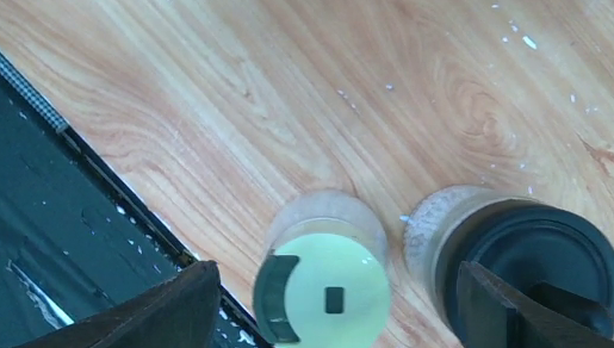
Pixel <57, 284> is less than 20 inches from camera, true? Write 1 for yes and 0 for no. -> 1
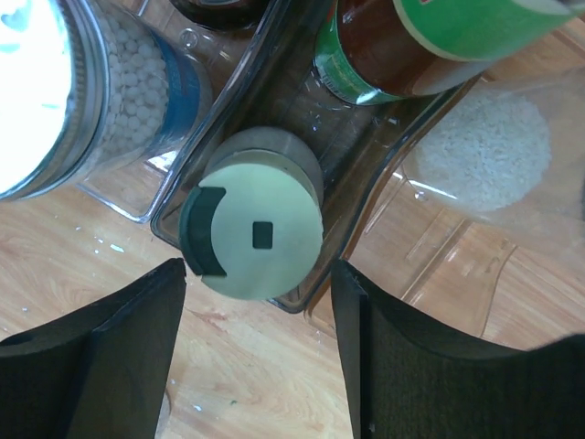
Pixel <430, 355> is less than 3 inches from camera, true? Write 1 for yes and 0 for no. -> 1
